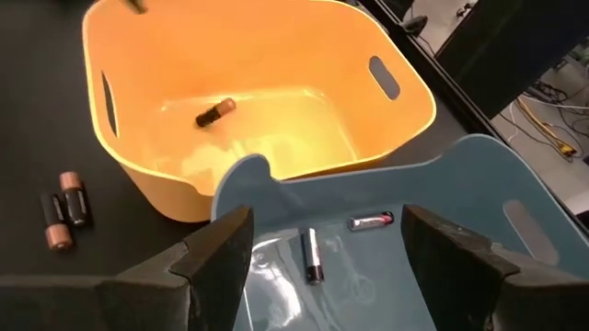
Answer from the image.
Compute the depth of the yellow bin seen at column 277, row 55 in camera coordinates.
36.5 centimeters

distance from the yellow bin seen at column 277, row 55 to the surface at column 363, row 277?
27.0 centimeters

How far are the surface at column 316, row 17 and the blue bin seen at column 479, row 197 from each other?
26.2 centimeters

